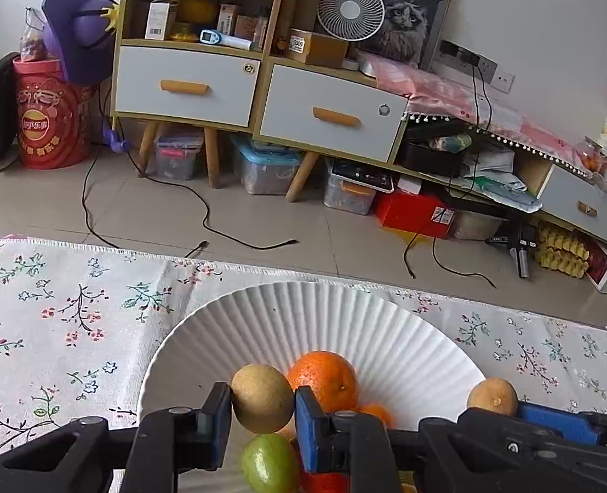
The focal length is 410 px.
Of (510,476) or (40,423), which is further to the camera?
(40,423)

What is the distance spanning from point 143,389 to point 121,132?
1085 mm

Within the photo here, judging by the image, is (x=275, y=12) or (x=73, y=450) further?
(x=275, y=12)

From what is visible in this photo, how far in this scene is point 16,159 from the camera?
1046 millimetres

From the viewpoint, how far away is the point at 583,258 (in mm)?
1357

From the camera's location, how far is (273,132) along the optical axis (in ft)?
3.451

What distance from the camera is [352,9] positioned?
0.983 meters

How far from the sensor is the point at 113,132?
1.043 meters

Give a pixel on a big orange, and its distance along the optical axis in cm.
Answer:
(325,381), 20.6 cm

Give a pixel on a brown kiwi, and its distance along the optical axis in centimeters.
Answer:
(262, 405), 13.9 centimeters

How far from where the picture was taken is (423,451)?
8.9cm

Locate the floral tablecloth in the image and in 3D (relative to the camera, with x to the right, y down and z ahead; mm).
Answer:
[17,320], at (-198, 46, 230)

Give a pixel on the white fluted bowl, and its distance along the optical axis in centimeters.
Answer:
[318, 320], 26.6 centimeters

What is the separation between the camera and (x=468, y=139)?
3.499 feet

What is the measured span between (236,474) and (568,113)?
167.9cm

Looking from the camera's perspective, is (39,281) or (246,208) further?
(246,208)

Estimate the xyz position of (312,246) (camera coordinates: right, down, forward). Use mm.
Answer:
(23, -1, 1040)

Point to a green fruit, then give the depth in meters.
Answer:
(270, 466), 0.162 meters

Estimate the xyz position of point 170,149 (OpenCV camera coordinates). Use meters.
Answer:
(-0.367, -0.282, 1.087)

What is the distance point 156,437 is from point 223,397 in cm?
4.6

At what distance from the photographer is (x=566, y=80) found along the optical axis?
4.022ft

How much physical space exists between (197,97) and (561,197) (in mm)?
1166
